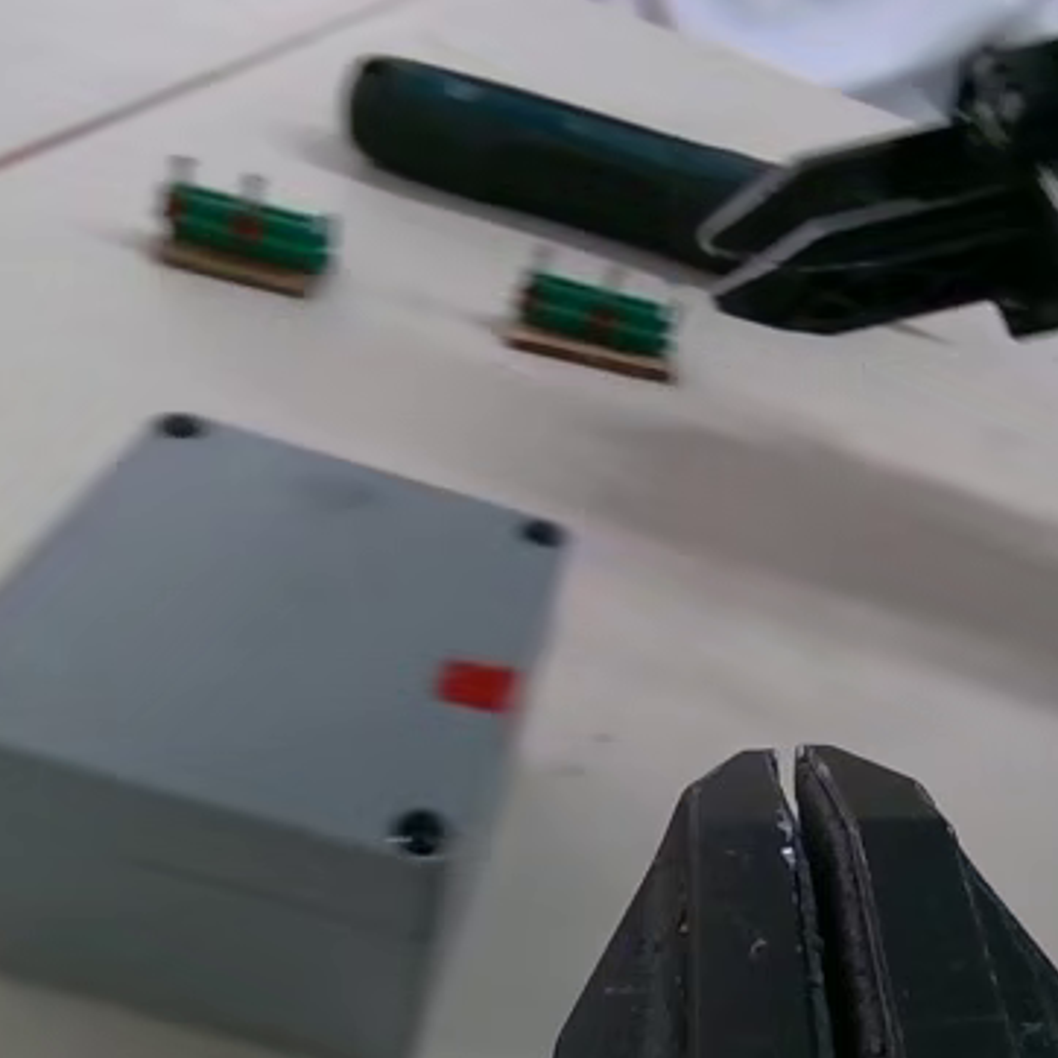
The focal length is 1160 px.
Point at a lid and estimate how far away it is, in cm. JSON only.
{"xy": [267, 568], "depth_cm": 17.0}
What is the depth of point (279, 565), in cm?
17.1
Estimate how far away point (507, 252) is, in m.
0.377
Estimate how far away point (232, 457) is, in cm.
18.6
